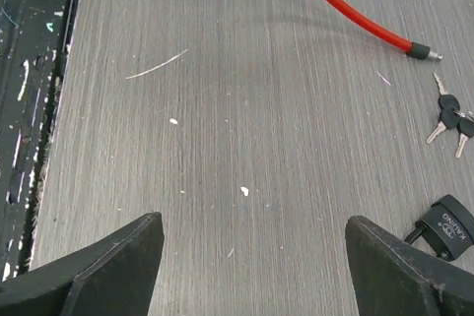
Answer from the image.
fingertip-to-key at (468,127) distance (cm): 43
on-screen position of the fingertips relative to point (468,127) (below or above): below
